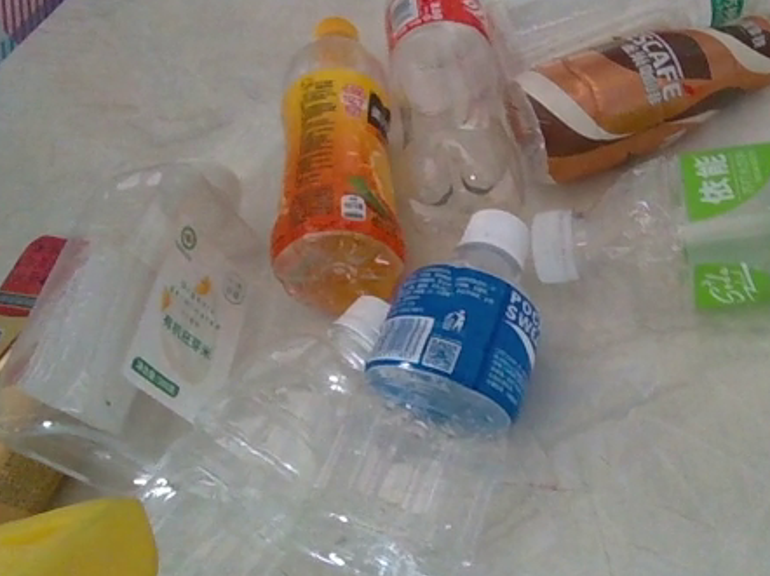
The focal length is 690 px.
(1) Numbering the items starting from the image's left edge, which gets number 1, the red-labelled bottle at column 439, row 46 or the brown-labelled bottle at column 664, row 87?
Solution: The red-labelled bottle
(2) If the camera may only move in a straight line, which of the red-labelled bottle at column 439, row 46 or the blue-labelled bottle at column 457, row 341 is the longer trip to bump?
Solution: The red-labelled bottle
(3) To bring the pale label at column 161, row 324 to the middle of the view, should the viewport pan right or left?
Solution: Left
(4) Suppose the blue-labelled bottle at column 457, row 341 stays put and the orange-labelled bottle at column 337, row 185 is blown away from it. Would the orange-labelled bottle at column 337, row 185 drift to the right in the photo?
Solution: No
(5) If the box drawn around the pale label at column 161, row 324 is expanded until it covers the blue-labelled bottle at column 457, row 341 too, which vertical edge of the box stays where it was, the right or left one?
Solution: Left
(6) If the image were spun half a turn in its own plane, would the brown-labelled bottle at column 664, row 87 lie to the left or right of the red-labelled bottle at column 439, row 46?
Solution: Left
